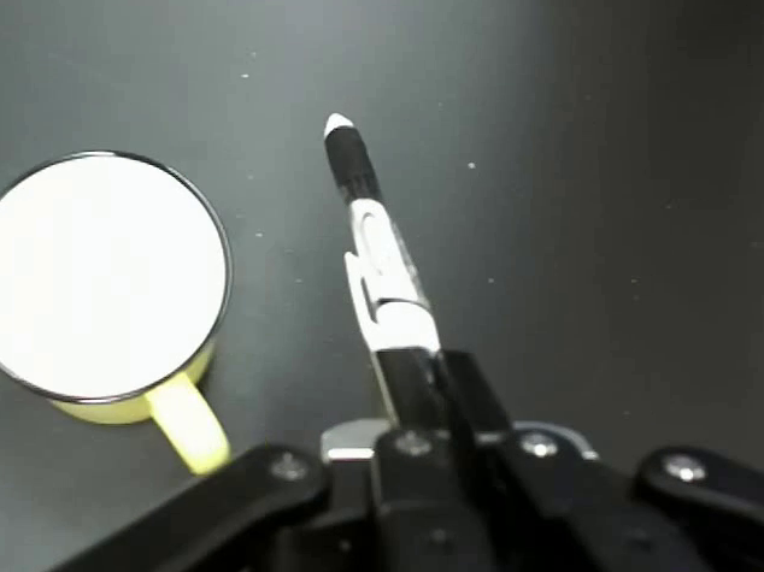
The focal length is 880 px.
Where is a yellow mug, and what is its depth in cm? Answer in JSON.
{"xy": [101, 260], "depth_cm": 31.8}
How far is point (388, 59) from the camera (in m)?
0.444
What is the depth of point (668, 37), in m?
0.458
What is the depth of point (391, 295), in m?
0.175
